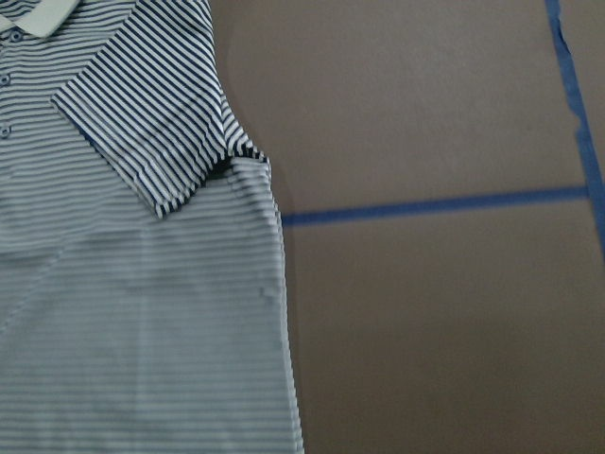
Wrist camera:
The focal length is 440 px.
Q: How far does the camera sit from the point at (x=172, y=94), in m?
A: about 0.353 m
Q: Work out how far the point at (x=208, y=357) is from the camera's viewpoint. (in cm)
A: about 29.2 cm
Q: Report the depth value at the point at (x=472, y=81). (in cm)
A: about 32.3 cm
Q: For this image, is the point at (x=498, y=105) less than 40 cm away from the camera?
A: yes
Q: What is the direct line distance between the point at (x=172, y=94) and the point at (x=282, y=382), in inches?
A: about 9.4 in
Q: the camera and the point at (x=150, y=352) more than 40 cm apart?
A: no
